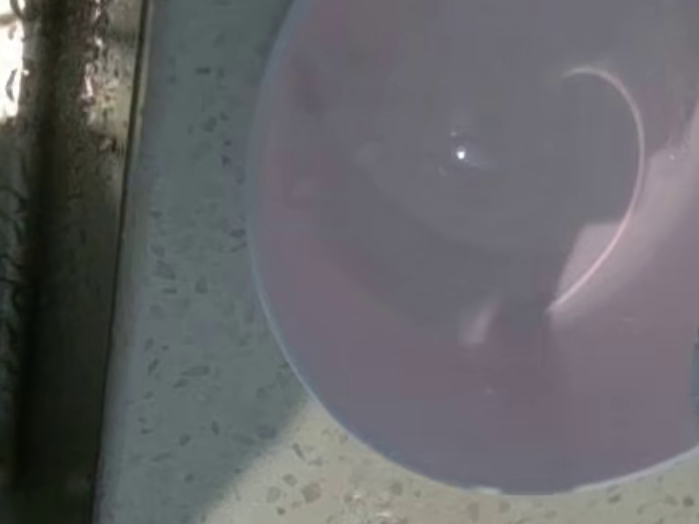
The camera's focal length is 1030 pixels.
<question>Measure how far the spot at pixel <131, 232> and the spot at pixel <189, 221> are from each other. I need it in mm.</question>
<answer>12 mm</answer>
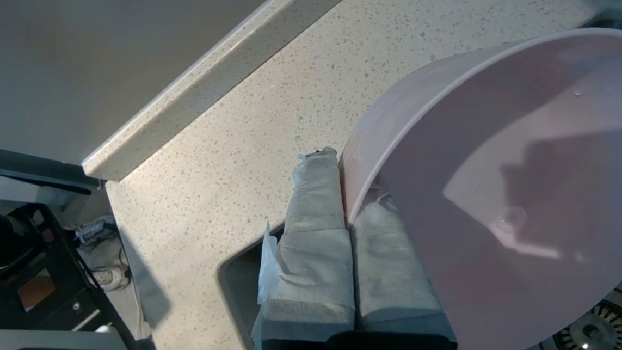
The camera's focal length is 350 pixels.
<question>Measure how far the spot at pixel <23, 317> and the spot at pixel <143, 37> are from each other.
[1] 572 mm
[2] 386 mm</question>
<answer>1</answer>
